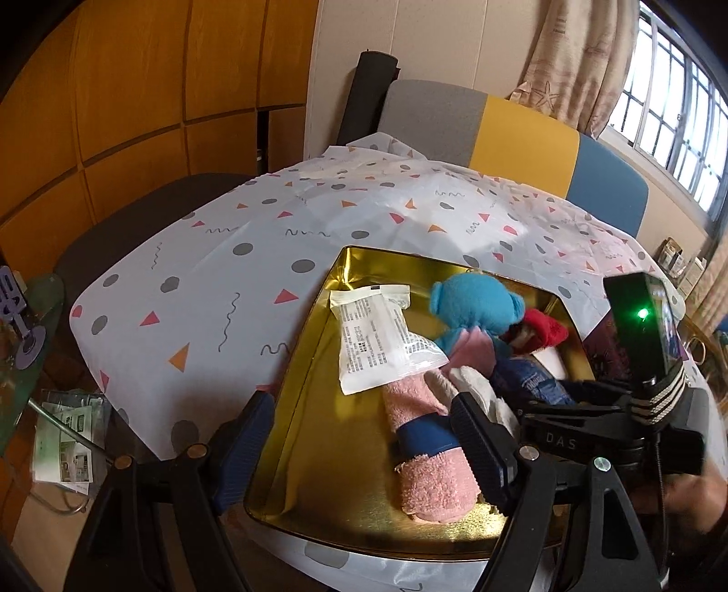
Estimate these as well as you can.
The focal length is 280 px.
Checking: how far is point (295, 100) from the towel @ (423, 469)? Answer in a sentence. They're about 1534 millimeters apart.
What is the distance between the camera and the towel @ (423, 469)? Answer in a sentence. The camera is 155 millimeters from the towel @ (423, 469).
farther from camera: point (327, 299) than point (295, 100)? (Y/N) N
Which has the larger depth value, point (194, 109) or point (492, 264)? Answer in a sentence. Point (194, 109) is deeper.
